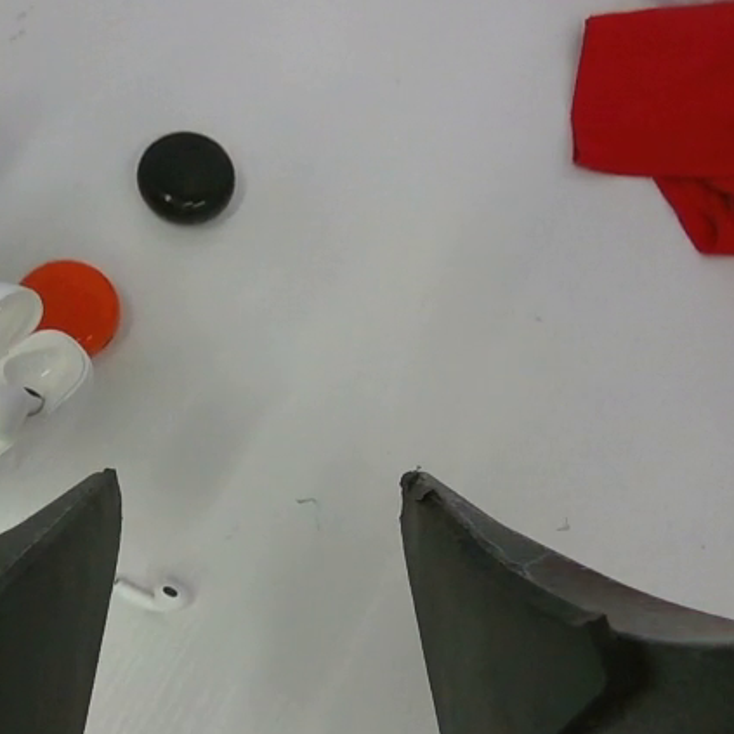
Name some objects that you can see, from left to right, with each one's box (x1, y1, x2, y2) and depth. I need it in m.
1. orange round disc: [21, 260, 120, 356], 0.308 m
2. white earbud: [115, 576, 191, 613], 0.284 m
3. black round disc: [137, 132, 236, 224], 0.333 m

